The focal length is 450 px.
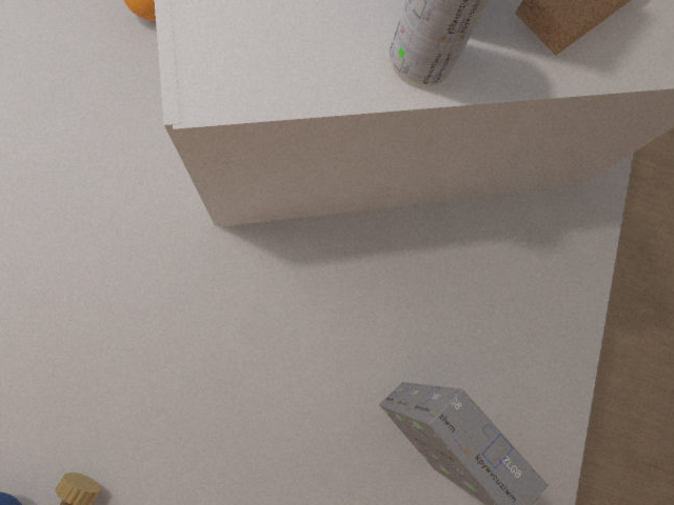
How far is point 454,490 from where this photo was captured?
50.1 centimetres

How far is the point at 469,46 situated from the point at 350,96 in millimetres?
113

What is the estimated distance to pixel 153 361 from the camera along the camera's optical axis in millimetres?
502

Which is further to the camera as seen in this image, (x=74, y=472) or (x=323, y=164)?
(x=74, y=472)

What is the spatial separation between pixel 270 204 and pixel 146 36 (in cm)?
31.1

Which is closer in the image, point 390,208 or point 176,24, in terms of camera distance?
point 176,24

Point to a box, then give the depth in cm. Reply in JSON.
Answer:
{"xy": [462, 444], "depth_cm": 33.3}

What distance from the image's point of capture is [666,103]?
1.341ft

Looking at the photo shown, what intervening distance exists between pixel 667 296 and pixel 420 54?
1338mm

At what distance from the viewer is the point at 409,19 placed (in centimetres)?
30.5

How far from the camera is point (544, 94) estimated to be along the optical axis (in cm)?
36.7

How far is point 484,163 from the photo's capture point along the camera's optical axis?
0.482 metres

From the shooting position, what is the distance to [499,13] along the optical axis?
382mm

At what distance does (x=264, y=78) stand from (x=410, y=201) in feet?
0.909

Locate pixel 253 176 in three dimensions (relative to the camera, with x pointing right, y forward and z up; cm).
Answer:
(-7.8, 42.2, 7.2)

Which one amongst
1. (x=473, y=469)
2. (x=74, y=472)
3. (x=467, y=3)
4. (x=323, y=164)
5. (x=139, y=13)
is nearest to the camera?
(x=467, y=3)

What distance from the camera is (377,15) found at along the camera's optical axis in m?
0.368

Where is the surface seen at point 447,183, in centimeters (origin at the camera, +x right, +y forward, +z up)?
(12.9, 52.4, 8.1)
